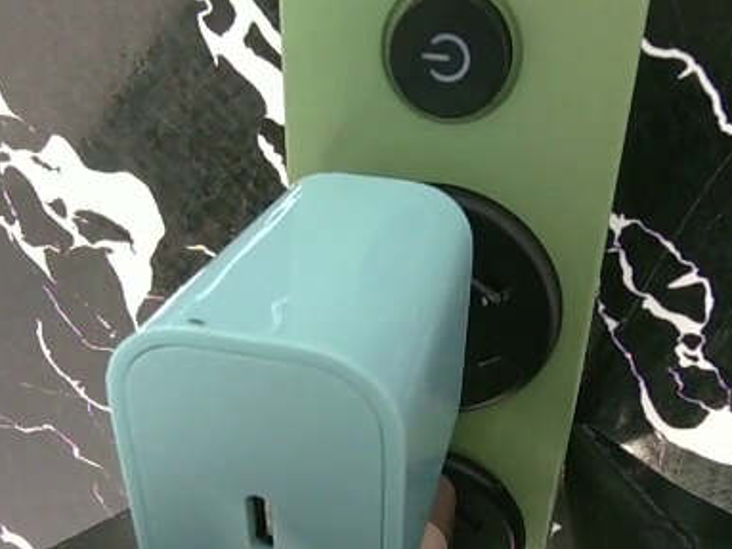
Once the picture is rotated 180 degrees, which would have the smaller top-origin y pixel value, the teal plug or the round button at 452,41?
Answer: The teal plug.
If I drag the teal plug straight toward the round button at 452,41, which way does it move in the image, left or right?
Answer: Right.
If y counts upward from the bottom of the image, does max(y of the teal plug, y of the round button at 452,41) equal the y of the teal plug?
Answer: No.
